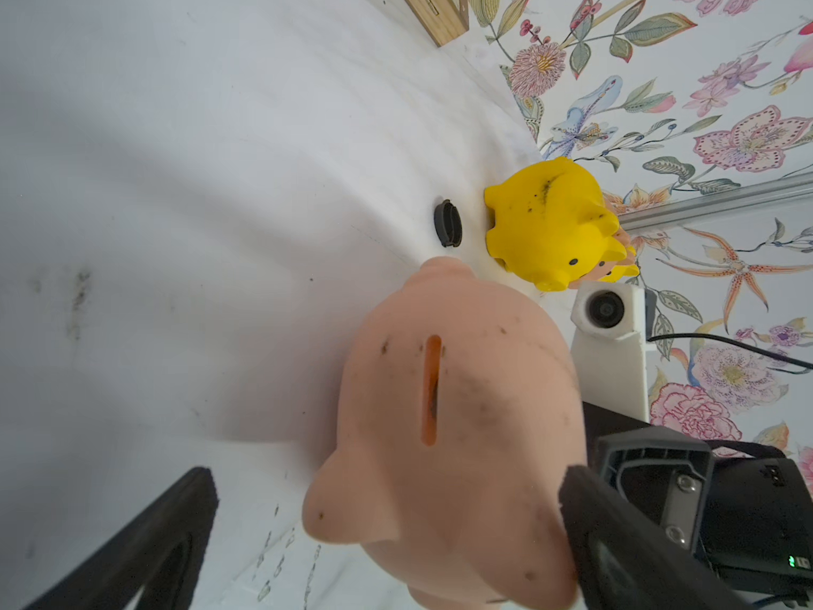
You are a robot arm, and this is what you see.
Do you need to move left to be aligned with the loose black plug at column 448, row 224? no
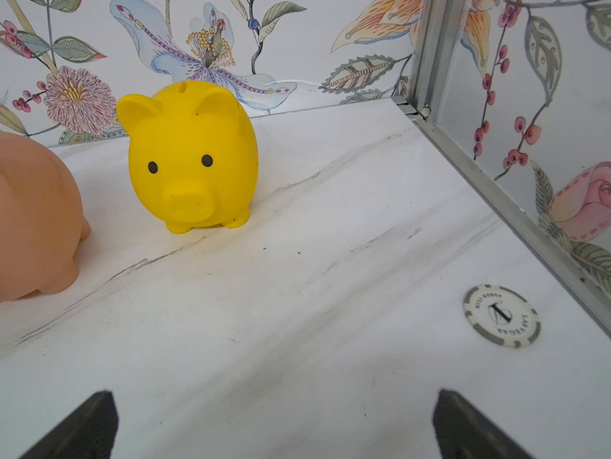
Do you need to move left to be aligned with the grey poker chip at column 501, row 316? no
